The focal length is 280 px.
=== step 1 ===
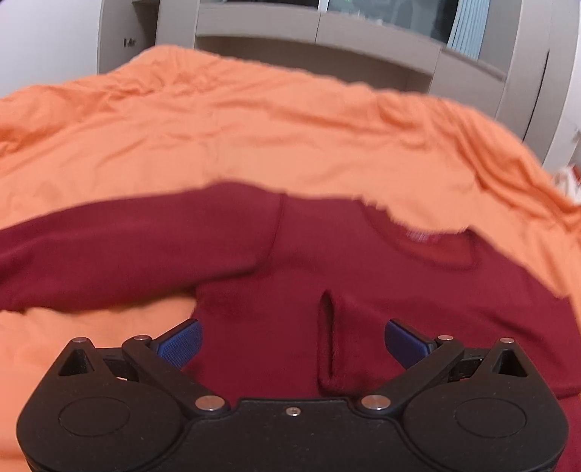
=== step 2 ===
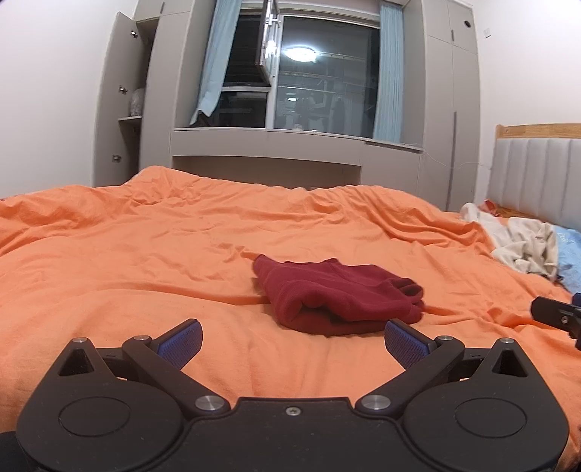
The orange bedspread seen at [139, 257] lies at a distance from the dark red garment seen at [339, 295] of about 43.3 cm.
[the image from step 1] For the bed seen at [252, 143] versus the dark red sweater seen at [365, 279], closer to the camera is the dark red sweater.
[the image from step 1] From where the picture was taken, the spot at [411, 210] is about 36.6 cm away.
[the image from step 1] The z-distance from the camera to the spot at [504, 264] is 29.6 cm.
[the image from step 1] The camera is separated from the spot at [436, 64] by 116.7 cm.
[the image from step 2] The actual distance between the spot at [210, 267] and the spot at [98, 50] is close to 194.7 cm.
